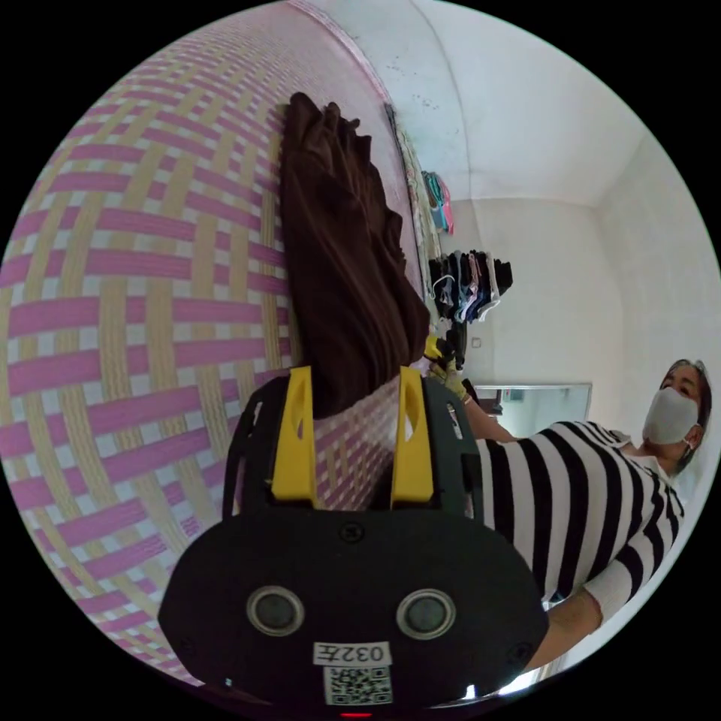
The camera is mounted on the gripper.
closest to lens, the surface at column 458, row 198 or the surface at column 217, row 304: The surface at column 217, row 304
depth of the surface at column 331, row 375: 0.6 ft
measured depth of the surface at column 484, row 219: 6.0 ft
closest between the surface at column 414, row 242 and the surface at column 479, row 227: The surface at column 414, row 242
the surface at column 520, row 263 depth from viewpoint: 5.9 ft
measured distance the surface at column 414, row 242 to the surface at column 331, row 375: 3.4 ft
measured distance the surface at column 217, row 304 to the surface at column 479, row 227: 9.0 ft
